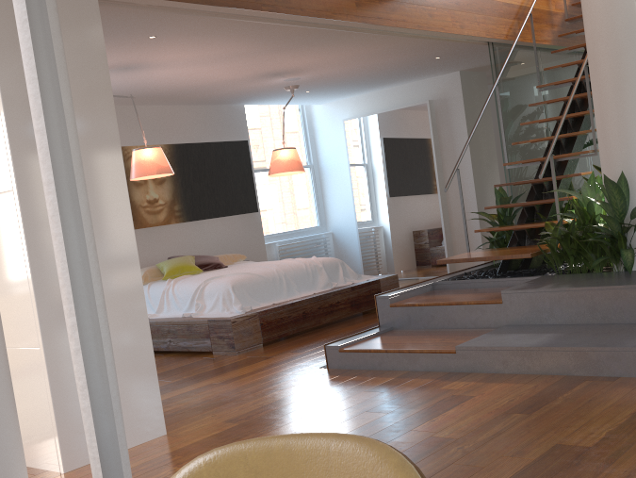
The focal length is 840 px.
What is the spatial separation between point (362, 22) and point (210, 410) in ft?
9.42

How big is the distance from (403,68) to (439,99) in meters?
1.14

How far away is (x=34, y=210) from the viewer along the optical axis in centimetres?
389

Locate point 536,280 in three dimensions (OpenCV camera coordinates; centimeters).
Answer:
(144, 27, 544)

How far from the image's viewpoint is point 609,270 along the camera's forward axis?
567 cm

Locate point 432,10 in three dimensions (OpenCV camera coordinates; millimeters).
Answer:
(900, -1780, 6538)

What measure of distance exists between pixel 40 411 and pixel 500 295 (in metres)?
2.92

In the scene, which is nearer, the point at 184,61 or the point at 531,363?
the point at 531,363

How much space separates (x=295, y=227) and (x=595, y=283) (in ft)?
20.3

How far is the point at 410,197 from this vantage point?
1008cm

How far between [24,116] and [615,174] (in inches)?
138

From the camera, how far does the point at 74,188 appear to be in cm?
225

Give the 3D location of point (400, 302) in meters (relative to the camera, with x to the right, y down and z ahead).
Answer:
(0.58, 0.44, 5.80)

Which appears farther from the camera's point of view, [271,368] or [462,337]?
[271,368]

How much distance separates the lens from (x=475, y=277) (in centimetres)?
625

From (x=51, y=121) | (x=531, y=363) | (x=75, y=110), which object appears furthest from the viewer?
(x=531, y=363)

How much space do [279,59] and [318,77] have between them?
1.38 metres

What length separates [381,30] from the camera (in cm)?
631

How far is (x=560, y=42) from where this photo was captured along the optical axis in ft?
27.0

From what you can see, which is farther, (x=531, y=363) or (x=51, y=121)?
(x=531, y=363)

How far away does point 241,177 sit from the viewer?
32.2 feet

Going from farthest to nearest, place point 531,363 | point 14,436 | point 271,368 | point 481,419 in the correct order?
point 271,368 → point 531,363 → point 481,419 → point 14,436

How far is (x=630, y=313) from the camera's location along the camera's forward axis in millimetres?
4658
